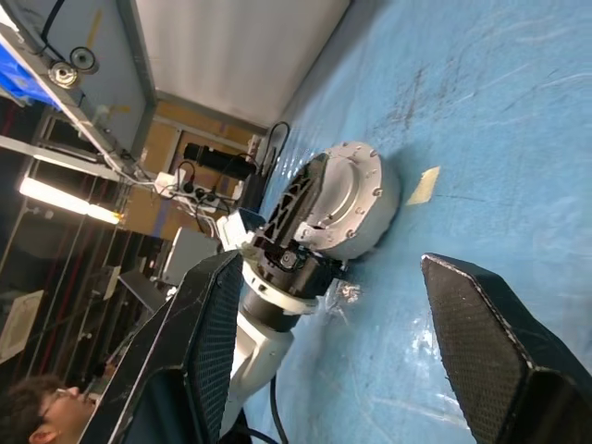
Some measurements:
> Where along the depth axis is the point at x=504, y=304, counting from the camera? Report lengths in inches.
~2.8 in
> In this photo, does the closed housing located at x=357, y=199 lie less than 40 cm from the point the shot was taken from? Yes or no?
yes
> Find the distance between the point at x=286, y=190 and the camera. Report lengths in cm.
~25.9 cm
